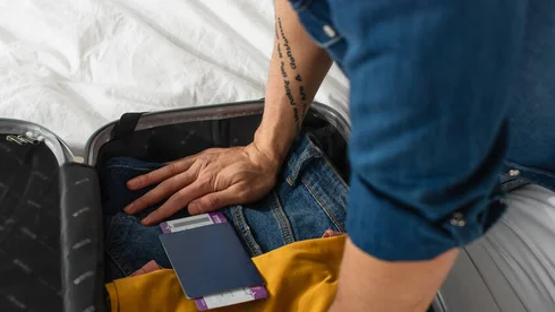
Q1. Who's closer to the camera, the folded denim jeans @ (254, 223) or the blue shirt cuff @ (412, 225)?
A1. the blue shirt cuff

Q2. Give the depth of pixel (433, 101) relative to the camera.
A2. around 0.89 metres

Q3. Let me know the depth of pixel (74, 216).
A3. around 1.30 metres

